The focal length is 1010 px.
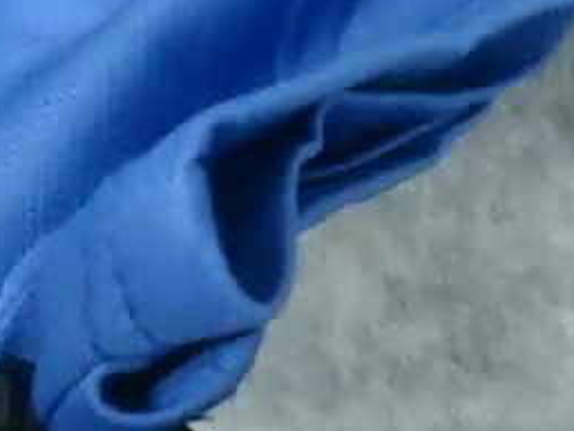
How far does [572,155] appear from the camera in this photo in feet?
0.637

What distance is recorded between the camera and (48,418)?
12.3 cm

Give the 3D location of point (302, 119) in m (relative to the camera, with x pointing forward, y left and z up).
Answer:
(0.126, -0.002, 0.012)

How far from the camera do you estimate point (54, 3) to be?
160mm

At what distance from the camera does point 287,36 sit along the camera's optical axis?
0.514 feet

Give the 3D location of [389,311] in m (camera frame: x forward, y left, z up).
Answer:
(0.203, -0.020, -0.019)

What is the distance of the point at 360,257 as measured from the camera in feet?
0.655

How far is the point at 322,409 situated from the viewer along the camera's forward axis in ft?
0.684

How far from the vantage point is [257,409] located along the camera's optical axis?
0.209 meters

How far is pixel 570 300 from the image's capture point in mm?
201

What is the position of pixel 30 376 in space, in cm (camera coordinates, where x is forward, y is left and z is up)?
(12.6, 3.3, -2.1)

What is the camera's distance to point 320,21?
15.8 centimetres
